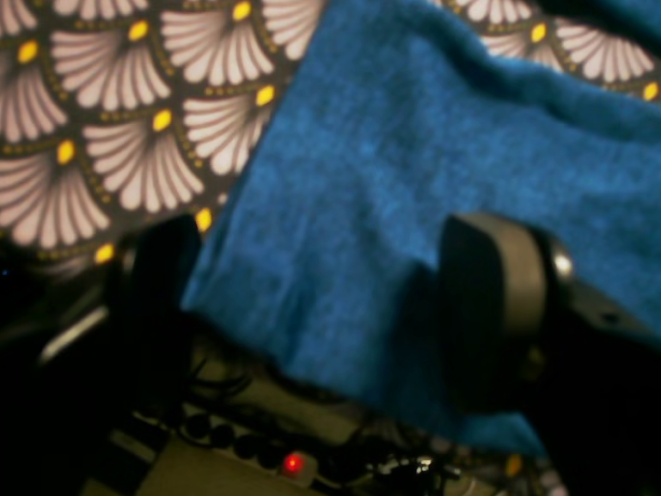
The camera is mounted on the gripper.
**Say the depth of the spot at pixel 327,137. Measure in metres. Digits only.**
0.129

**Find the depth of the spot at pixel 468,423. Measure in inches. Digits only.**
4.7

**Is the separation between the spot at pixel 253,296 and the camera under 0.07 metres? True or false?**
false

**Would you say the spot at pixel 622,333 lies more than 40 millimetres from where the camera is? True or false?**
true

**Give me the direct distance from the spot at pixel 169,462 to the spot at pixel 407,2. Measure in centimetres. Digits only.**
84.8

